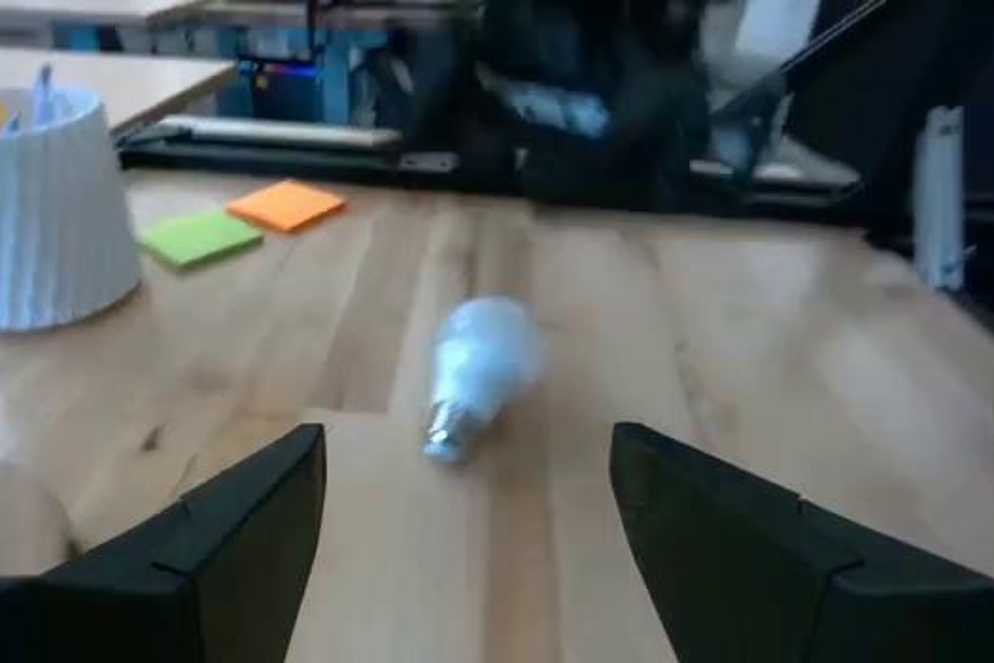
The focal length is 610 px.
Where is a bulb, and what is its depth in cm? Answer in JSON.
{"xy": [490, 342], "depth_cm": 30.2}
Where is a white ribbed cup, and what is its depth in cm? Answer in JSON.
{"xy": [12, 201], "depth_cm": 33.3}
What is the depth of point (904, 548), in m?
0.063
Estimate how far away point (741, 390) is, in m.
0.366
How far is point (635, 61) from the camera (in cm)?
27.1
